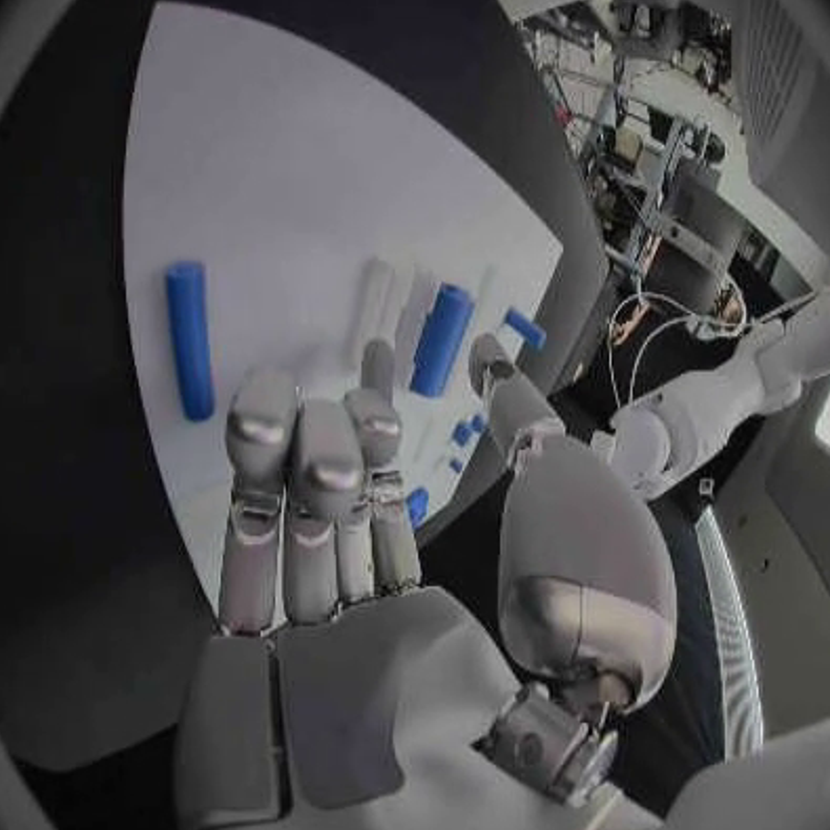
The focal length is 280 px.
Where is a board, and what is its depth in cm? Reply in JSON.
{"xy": [282, 158], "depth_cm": 8.2}
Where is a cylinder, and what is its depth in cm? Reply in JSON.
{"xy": [438, 339], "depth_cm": 17.6}
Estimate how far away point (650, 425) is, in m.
0.305
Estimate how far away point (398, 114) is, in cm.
10.0
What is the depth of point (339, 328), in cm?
14.8
